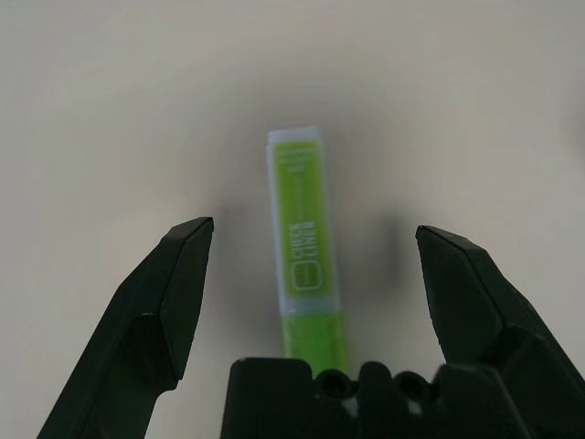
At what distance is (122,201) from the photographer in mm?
162

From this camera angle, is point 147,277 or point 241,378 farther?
point 147,277

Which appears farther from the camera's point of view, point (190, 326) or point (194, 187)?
point (194, 187)

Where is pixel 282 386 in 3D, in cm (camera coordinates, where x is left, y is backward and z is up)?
(0.2, -6.2, -2.9)

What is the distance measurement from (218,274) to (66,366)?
7.6cm

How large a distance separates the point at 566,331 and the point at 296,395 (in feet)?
0.44

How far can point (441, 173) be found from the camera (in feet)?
0.50

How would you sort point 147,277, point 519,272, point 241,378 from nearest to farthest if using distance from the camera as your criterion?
point 241,378 → point 147,277 → point 519,272

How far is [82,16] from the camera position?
173 millimetres

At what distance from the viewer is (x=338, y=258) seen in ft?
0.49

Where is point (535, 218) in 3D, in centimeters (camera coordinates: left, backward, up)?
(-9.9, -14.6, 0.1)

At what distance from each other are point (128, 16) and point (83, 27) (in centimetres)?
2.3

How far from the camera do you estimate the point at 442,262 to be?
0.10 meters

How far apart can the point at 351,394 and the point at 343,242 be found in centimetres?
9.2

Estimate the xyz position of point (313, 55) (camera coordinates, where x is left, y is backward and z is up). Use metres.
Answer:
(-0.010, -0.161, 0.074)

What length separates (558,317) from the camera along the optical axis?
0.14 metres

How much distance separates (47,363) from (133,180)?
0.285ft

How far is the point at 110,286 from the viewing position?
15.7cm

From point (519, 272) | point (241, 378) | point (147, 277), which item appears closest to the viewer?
point (241, 378)

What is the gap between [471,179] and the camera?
0.492 feet

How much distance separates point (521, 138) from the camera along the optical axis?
149 millimetres

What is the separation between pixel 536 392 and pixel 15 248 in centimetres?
19.7
